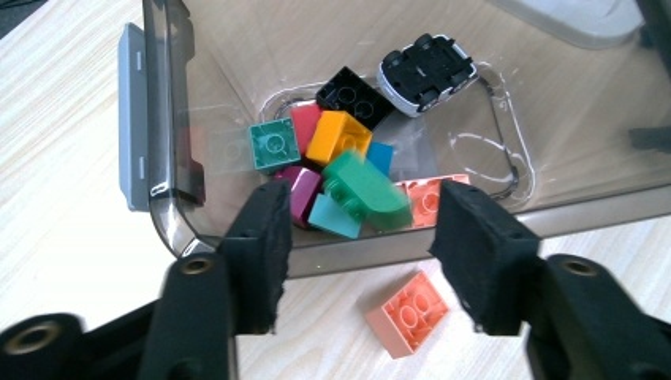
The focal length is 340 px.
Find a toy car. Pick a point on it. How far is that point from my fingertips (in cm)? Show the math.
Where the fingertips would meet: at (364, 213), depth ≈ 11.4 cm
Toy car: at (428, 73), depth ≈ 22.4 cm
Forward = object depth - fingertip depth = 22.4 - 11.4 = 11.0 cm
Right of the fingertips ≈ 5.1 cm
Down from the fingertips ≈ -8.4 cm
Distance = sqrt(forward^2 + right^2 + down^2) = sqrt(11.0^2 + 5.1^2 + (-8.4)^2) = 14.8 cm
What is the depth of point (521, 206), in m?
0.25
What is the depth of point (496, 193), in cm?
25.1
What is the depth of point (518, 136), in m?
0.26
